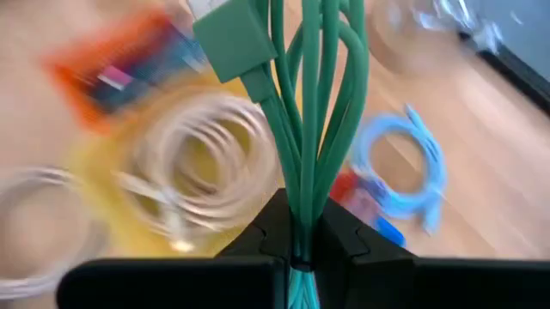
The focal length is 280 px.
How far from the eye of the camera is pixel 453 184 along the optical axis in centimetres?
39.4

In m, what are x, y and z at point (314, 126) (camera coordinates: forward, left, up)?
(0.081, -0.012, 0.008)

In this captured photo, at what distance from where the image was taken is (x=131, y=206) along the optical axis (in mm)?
331

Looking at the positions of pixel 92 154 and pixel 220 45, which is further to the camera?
pixel 92 154

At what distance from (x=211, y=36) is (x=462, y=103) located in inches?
18.91

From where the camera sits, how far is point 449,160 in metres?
0.405

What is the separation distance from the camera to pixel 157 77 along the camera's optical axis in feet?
1.148

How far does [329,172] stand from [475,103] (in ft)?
1.552

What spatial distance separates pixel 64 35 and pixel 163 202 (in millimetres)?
312

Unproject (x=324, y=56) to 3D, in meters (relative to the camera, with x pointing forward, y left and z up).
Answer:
(0.076, -0.014, 0.026)

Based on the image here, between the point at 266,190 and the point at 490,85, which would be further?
the point at 490,85

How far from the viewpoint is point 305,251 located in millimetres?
87

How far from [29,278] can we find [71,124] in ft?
0.609

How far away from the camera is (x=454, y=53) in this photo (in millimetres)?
426

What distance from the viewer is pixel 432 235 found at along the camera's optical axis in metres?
0.369

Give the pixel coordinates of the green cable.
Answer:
(310, 112)

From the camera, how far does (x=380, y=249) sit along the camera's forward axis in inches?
2.44

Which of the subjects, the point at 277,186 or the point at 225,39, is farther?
the point at 277,186
